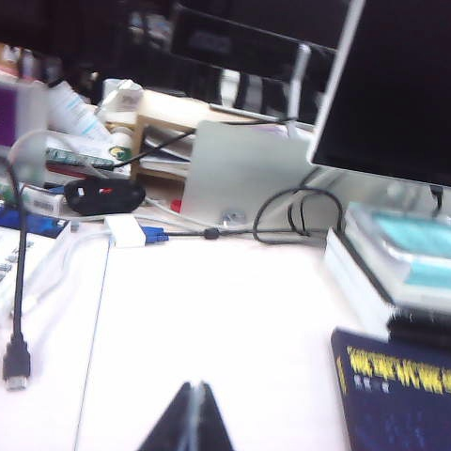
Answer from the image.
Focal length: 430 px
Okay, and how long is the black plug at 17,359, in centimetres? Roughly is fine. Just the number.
4
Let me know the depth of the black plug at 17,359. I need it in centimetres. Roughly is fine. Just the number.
34
